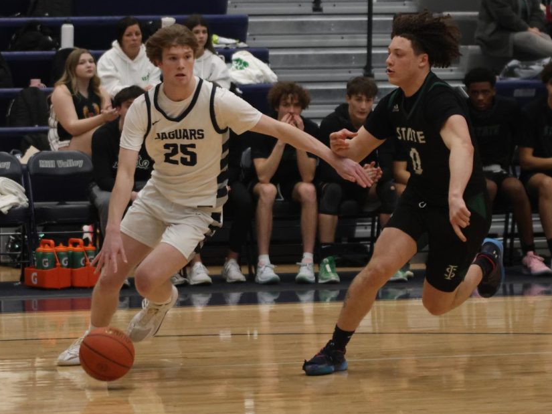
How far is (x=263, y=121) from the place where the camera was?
450 inches

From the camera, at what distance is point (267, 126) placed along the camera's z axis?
1140 centimetres

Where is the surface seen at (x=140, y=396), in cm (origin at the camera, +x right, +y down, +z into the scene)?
(-62, 86, 1069)

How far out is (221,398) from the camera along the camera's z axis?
34.7 ft

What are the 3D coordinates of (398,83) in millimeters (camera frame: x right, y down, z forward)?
(585, -592, 11235)

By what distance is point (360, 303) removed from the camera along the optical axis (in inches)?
445

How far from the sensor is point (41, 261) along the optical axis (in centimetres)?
1731

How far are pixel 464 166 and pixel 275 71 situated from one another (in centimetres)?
1339

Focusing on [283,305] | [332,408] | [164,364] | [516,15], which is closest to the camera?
[332,408]

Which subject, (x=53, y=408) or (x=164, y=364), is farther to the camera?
(x=164, y=364)

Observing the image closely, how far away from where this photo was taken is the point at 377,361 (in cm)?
1226

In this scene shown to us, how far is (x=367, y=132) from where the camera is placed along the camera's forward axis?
11.6 m

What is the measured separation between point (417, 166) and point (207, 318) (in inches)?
150

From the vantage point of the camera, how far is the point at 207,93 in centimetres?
1145

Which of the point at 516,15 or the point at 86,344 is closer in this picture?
the point at 86,344

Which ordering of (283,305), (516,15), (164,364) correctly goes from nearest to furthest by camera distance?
(164,364) < (283,305) < (516,15)

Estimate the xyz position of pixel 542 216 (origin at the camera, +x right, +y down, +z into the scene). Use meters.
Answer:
(2.09, 0.07, 18.44)

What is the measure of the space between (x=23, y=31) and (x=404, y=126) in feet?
37.5

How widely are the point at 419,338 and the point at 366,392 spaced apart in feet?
9.08

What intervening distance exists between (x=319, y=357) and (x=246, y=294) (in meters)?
5.26

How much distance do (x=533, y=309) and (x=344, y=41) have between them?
9.48 meters

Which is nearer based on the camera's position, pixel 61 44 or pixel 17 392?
pixel 17 392

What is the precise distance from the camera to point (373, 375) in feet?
37.9
